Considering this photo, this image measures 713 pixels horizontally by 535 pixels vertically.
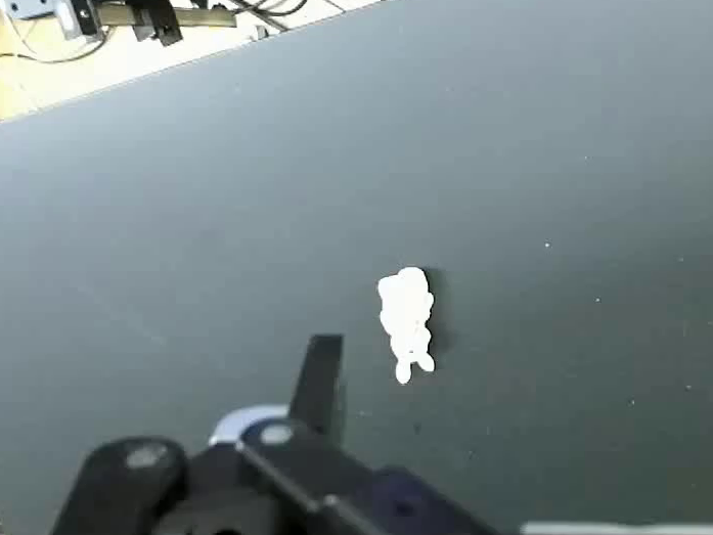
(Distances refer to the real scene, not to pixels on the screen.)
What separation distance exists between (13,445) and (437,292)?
0.526 metres

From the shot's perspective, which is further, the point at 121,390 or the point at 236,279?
the point at 121,390

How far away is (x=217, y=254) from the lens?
0.682 meters

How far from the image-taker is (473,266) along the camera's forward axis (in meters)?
0.612

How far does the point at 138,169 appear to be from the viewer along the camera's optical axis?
0.678 metres

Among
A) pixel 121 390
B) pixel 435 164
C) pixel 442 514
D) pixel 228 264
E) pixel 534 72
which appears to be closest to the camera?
pixel 442 514

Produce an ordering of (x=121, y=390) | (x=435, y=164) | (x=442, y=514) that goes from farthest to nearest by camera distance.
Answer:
(x=121, y=390), (x=435, y=164), (x=442, y=514)

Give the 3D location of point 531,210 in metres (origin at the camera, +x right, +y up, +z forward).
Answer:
(0.137, 0.045, 0.581)

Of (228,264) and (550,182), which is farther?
(228,264)

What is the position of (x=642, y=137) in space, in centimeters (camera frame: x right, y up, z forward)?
(21.0, 9.5, 53.8)

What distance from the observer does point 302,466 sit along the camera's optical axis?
0.357 ft

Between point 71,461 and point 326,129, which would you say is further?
point 71,461

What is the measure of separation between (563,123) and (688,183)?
0.336ft

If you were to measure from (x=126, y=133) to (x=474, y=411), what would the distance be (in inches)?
15.30

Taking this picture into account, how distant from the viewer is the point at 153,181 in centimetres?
67.6

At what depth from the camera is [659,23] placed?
1.674 ft

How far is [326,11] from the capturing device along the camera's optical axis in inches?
51.29

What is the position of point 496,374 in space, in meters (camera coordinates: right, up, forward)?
(0.121, -0.093, 0.639)

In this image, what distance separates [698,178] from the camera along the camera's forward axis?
53.6cm

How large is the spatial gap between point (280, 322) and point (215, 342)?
0.073 meters

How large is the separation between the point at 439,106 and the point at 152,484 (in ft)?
1.658

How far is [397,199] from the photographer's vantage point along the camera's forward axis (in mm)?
612

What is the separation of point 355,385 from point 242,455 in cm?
57.7
